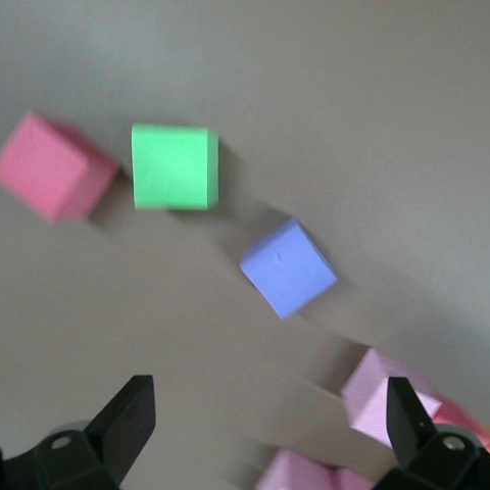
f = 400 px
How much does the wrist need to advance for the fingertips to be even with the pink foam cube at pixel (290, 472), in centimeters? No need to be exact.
Approximately 22 centimeters

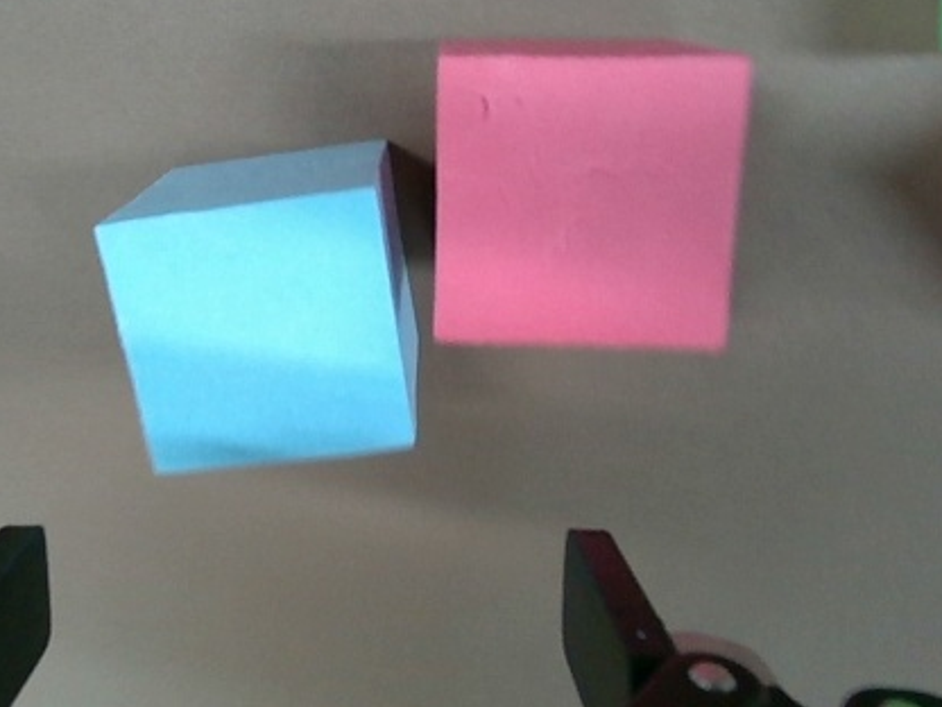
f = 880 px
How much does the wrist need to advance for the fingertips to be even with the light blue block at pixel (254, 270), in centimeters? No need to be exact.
Approximately 2 centimeters

